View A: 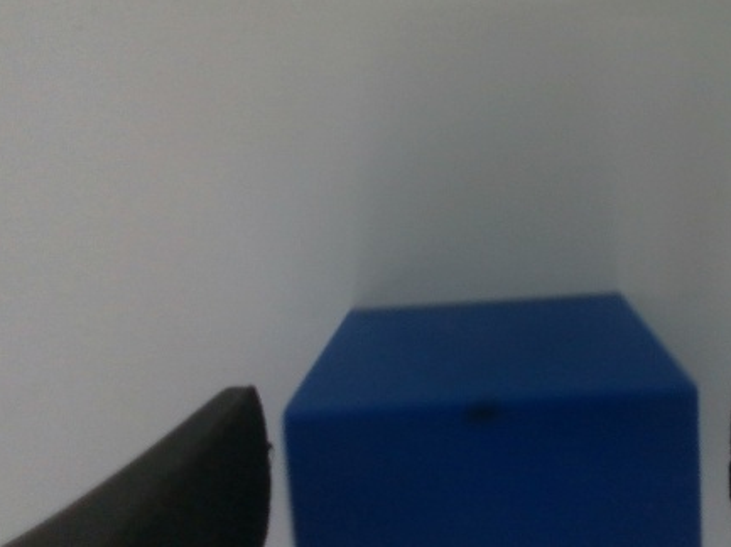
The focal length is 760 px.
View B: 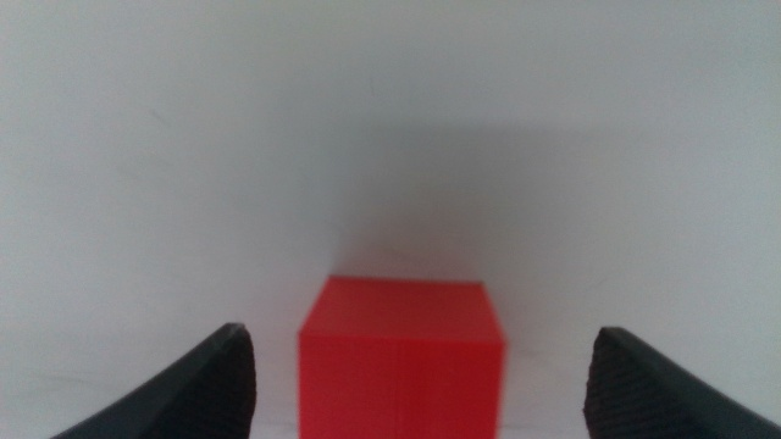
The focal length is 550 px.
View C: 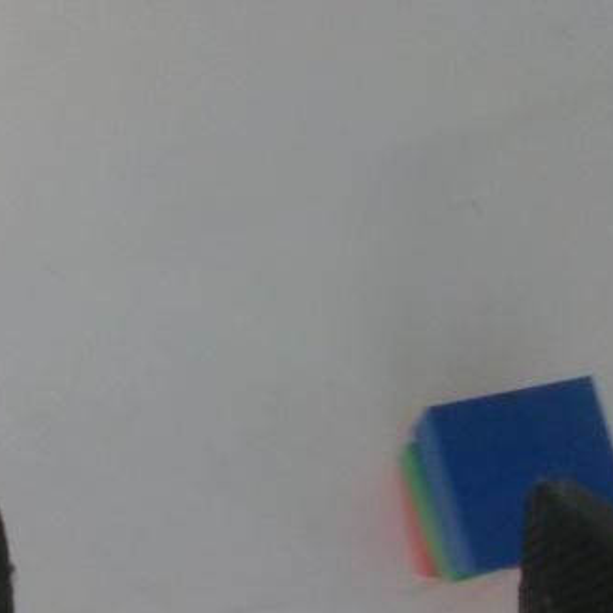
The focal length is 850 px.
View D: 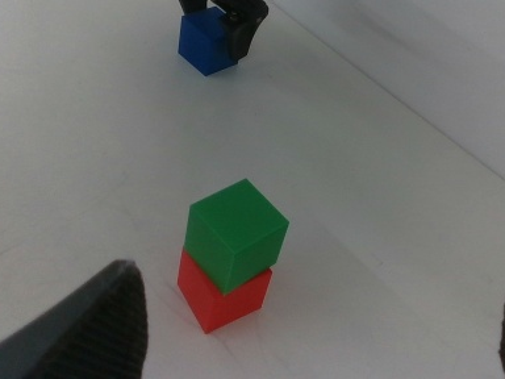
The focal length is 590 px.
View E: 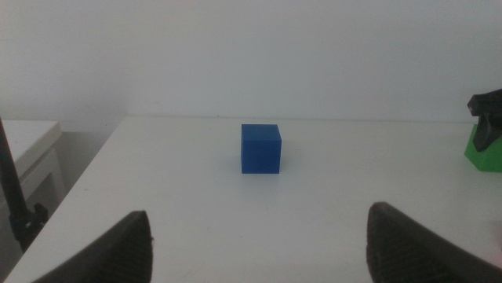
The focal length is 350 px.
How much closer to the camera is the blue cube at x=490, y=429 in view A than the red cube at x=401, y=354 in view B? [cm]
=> 3.6 centimetres
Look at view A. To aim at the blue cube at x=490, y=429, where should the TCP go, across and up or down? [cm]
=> 0.3 centimetres to the left, 0.9 centimetres up
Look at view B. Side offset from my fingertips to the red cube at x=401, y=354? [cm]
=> 0.4 centimetres to the left
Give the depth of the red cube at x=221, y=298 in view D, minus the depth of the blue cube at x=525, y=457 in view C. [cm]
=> 18.4 centimetres
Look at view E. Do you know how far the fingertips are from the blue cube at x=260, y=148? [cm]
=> 34.8 centimetres
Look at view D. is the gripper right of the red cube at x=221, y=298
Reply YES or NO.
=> YES
